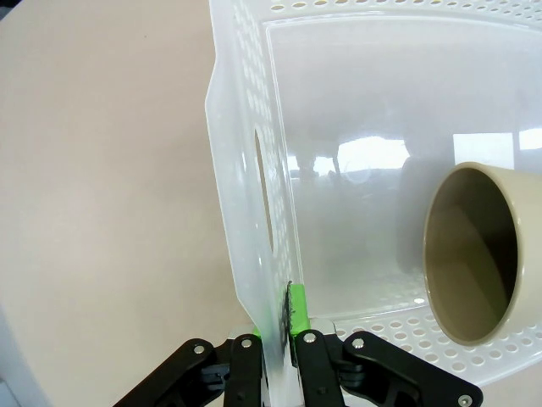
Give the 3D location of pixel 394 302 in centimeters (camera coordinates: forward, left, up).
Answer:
(19.4, -8.6, -6.5)

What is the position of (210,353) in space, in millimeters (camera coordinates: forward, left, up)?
(91, 20, -47)

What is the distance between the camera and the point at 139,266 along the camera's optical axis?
0.746 ft

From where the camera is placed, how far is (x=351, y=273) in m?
0.20

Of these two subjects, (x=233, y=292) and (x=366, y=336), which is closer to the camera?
(x=366, y=336)

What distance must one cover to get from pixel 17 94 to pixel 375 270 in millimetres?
373

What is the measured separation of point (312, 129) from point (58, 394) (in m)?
0.48

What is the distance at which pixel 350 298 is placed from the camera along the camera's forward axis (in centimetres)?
19.9

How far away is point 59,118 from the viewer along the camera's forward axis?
0.719ft

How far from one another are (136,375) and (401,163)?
0.990 feet

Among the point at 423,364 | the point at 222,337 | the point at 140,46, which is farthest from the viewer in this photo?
the point at 222,337

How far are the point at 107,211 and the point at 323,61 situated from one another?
19.5cm

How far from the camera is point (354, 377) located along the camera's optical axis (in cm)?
8.9

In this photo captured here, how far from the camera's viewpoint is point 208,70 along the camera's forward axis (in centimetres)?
18.8

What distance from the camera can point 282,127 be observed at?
18.5cm

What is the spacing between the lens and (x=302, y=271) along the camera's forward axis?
20.1 cm

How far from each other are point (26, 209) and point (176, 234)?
190 mm

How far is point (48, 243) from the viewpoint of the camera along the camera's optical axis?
24.8 cm

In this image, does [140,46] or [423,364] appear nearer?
[423,364]

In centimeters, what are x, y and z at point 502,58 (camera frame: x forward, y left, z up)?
(14.4, -15.5, 10.0)

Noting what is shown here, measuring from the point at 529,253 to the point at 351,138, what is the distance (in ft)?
0.40

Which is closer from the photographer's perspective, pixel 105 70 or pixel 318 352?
pixel 318 352

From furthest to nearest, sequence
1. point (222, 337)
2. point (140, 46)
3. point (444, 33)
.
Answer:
1. point (222, 337)
2. point (140, 46)
3. point (444, 33)
